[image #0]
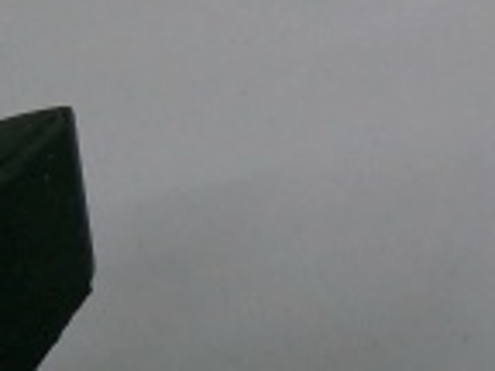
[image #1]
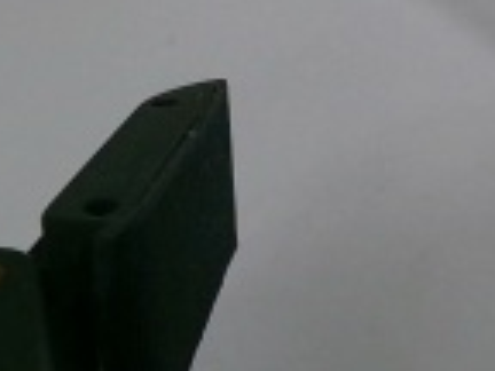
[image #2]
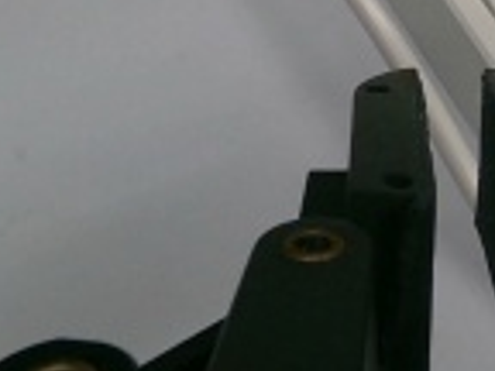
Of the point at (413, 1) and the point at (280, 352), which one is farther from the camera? The point at (413, 1) is the farther one.
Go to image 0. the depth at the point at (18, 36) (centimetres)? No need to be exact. Maybe 18 cm.
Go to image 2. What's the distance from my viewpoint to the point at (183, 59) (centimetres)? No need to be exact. Somewhere near 21 cm.
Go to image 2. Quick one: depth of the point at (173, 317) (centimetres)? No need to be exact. That's 18 cm.
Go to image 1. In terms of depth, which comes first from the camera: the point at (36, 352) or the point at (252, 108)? Going with the point at (36, 352).
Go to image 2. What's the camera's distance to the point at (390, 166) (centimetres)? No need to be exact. It's roughly 8 cm from the lens.
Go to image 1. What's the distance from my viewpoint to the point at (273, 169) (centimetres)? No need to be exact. The point at (273, 169) sits about 20 cm away.
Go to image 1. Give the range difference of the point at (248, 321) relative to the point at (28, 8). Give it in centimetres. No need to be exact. -7 cm, approximately.
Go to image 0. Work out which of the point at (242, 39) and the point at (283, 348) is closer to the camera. It looks like the point at (283, 348) is nearer.
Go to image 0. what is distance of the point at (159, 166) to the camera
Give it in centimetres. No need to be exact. About 16 cm.
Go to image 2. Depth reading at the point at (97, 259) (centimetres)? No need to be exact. 18 cm.
